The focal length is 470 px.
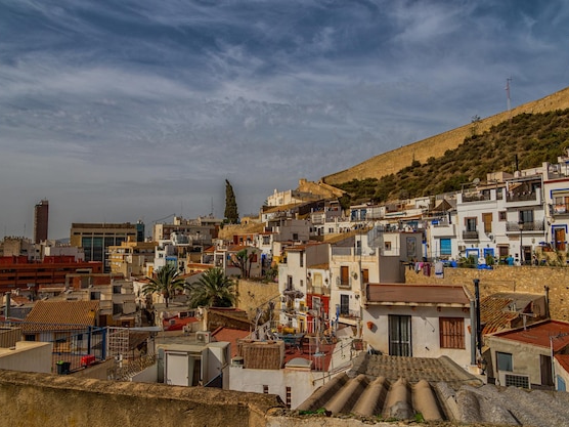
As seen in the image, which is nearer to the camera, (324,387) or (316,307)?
(324,387)

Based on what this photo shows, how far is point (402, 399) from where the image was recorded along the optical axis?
538 centimetres

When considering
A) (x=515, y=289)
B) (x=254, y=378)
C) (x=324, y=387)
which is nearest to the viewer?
(x=324, y=387)

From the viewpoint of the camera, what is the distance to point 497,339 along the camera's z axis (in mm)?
13955

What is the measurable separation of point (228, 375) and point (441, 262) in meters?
15.7

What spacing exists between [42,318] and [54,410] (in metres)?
21.0

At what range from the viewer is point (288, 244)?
127ft

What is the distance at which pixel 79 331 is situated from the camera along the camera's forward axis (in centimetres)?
1490

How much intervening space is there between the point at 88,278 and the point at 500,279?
3838 cm

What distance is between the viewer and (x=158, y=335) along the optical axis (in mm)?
16383

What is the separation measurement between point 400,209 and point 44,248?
64225mm

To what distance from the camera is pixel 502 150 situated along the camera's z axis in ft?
189

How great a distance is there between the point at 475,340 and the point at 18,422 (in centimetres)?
1158

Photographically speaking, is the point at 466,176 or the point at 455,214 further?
the point at 466,176

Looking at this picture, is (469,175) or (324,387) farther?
(469,175)

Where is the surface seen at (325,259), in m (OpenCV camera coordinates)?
(2.62, 2.92, 29.63)

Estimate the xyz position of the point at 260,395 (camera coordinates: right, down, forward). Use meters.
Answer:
(-0.16, 1.19, 3.06)

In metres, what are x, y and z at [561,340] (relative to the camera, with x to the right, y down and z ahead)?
(7.89, 3.62, 13.40)

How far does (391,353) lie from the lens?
12893 mm

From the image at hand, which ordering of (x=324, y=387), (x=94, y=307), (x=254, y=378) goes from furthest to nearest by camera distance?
(x=94, y=307) → (x=254, y=378) → (x=324, y=387)

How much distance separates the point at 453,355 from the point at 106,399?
1131 centimetres

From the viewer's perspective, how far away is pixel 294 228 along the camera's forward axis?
1696 inches

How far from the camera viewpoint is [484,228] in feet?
84.2
